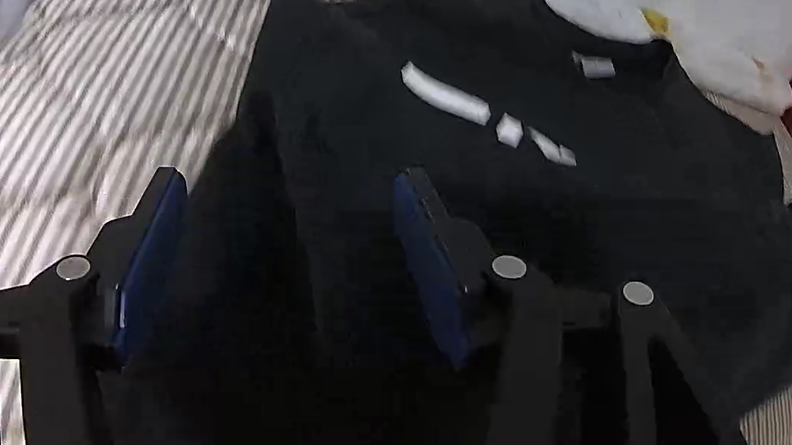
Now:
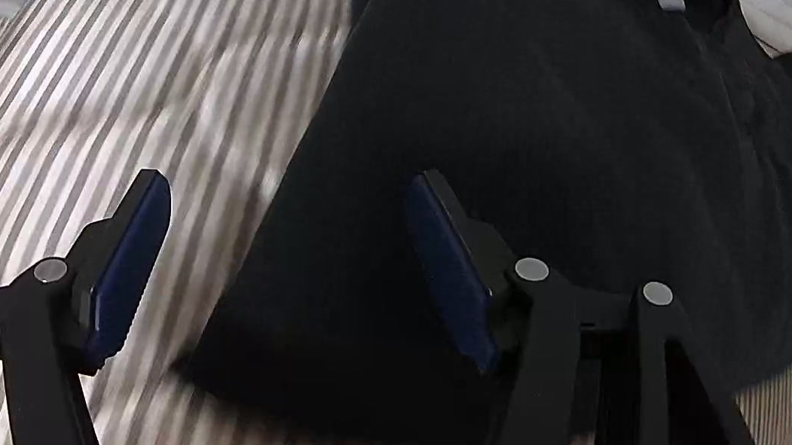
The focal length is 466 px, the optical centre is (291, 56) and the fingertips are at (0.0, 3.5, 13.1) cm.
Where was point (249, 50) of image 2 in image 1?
[142, 146]
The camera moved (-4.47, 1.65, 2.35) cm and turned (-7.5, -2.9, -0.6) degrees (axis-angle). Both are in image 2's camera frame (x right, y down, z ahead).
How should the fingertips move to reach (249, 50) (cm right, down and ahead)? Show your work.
Same point in image 1: (142, 146)
Lens distortion: too large to triangulate
Estimated depth ≈ 21.0 cm
Right of the camera = (x - centre x) * depth / focal length = (249 - 291) * 21.0 / 466 = -1.9 cm
Down from the camera = (y - centre y) * depth / focal length = (50 - 56) * 21.0 / 466 = -0.3 cm
Offset = (right, down, depth) - fingertips = (-1.9, -0.3, 21.0) - (0.0, 3.5, 13.1) = (-1.9, -3.8, 7.9) cm
Between the fingers? no
